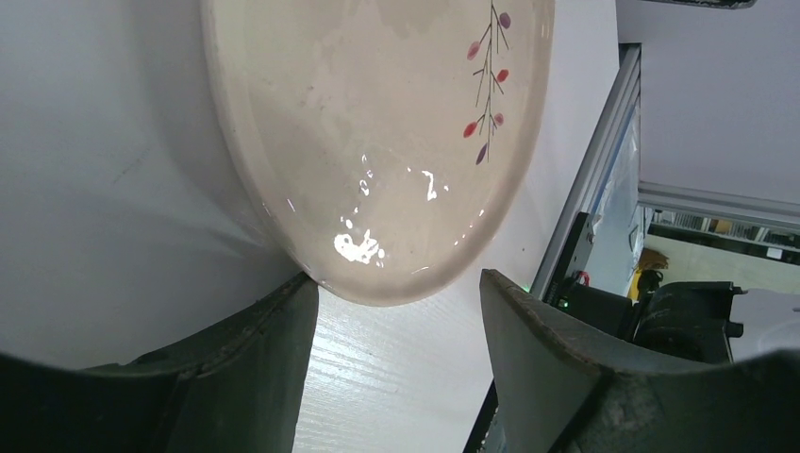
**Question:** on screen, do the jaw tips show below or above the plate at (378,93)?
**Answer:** below

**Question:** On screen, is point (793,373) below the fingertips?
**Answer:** yes

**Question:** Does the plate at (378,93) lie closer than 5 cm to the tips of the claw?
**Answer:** no

